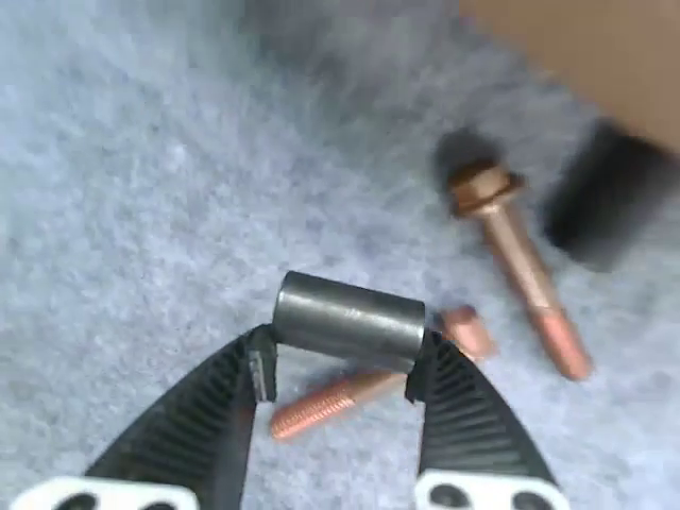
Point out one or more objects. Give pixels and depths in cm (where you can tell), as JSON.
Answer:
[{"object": "dark grey sleeve", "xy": [350, 317], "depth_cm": 11.2}, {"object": "copper bolt", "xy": [351, 396], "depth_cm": 15.5}, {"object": "cardboard box", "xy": [595, 54]}]

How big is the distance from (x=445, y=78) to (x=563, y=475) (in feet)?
0.441

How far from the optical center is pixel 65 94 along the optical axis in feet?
0.456

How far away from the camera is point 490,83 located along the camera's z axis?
13.3cm

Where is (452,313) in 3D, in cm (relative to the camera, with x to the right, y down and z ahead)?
(3.3, 1.8, 14.9)

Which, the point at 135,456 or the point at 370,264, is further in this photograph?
the point at 370,264

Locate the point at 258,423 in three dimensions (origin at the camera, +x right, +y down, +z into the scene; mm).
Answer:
(-30, 57, 163)

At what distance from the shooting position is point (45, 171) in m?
0.146

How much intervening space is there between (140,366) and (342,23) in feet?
0.407

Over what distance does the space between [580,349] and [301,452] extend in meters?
0.097

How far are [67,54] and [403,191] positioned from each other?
10.3 centimetres

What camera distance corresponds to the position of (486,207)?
0.430ft

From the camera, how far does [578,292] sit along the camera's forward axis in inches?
5.74

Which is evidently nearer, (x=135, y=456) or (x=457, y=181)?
(x=135, y=456)

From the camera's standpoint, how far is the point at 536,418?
158 millimetres

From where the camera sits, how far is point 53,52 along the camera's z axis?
0.136m

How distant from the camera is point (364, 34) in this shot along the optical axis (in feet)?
0.430
